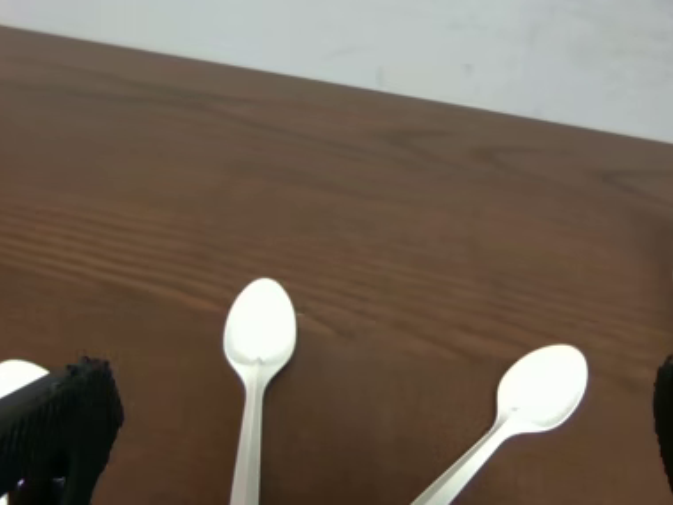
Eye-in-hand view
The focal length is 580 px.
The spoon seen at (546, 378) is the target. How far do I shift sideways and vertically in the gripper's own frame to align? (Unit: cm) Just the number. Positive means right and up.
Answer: 8.8, -15.2
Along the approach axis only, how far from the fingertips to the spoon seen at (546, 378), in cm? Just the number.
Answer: 15.8
